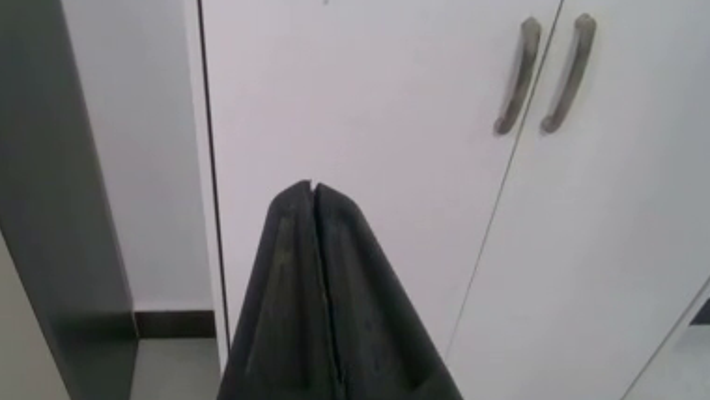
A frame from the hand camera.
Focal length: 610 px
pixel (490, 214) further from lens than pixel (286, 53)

Yep

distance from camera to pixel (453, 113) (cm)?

53.3 centimetres.

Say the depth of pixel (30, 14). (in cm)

Approximately 61.0 centimetres.

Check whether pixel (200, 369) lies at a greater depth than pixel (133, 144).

Yep

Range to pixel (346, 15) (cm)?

Depth: 46.2 centimetres.

